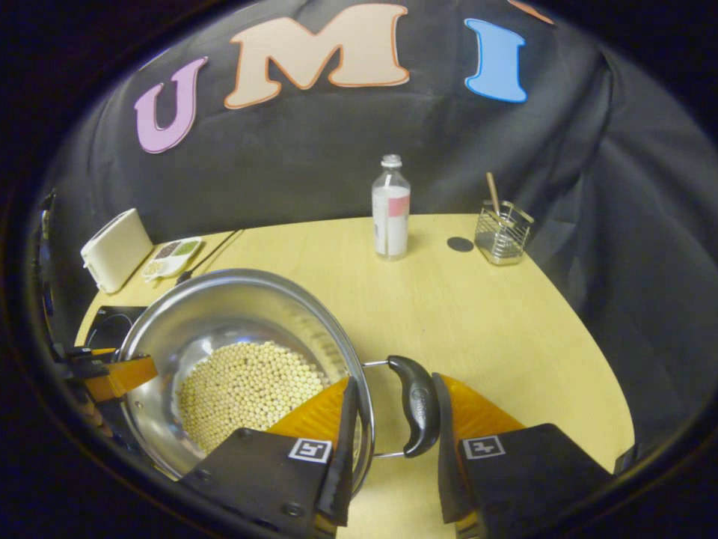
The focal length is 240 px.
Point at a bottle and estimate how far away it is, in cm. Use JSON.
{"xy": [392, 188], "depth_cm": 35.5}
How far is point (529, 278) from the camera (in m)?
0.405
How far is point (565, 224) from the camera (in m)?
0.621
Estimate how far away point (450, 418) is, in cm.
8.5
